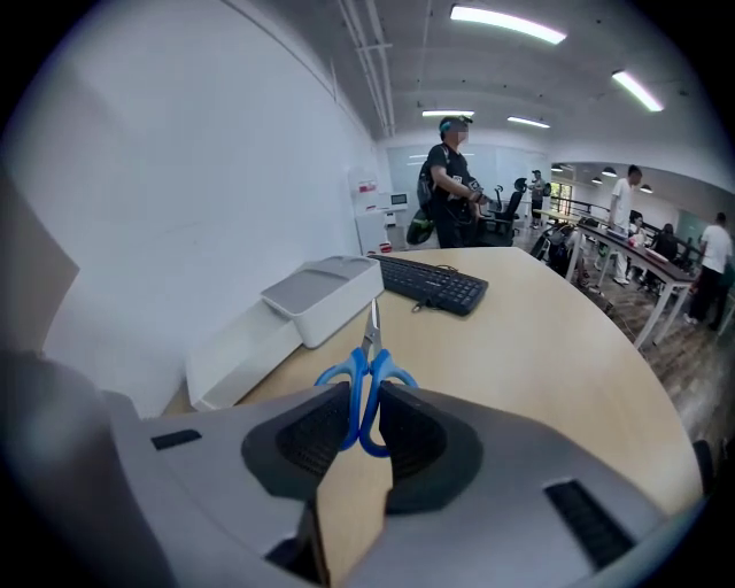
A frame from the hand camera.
Q: How far from the camera would you say the black keyboard at <432, 283> is? Use a full sentence.
A: The black keyboard at <432, 283> has a depth from the camera of 40.2 centimeters.
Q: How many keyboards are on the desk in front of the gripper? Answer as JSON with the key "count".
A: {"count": 1}
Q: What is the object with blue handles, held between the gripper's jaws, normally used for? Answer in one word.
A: Cutting
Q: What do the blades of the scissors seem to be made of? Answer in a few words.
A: Shiny metal
